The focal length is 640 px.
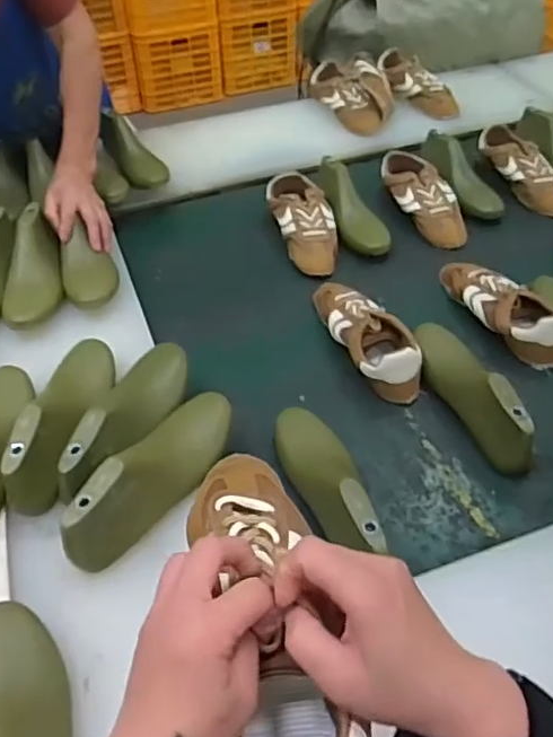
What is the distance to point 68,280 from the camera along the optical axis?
37.92 inches

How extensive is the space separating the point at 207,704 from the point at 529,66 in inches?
65.06

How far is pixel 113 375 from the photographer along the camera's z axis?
831 mm

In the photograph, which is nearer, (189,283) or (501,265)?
(189,283)

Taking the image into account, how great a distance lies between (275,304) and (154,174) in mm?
370

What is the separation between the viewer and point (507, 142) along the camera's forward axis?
126.5 cm

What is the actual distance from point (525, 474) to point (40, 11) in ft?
3.248

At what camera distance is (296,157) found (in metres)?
1.239

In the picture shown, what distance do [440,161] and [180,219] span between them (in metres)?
0.526

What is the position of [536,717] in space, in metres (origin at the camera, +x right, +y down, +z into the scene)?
(0.126, 0.169, 0.320)

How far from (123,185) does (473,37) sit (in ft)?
3.091

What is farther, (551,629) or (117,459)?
(551,629)

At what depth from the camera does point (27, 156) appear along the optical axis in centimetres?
114.8

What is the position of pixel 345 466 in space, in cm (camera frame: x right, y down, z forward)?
(8.0, 11.4, 75.1)

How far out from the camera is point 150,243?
1146 millimetres

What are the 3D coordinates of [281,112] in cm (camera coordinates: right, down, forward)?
(1.0, -55.1, 135.3)

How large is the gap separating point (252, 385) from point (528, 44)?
47.03 inches

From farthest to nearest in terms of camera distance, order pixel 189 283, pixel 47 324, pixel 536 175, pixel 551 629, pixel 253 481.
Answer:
pixel 536 175, pixel 189 283, pixel 47 324, pixel 551 629, pixel 253 481

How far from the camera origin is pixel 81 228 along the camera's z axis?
38.68 inches

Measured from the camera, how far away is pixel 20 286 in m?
0.937

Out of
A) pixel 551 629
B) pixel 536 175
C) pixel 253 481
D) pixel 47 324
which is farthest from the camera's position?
pixel 536 175

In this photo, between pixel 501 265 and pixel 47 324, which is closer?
pixel 47 324

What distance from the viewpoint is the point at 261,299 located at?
3.422 ft
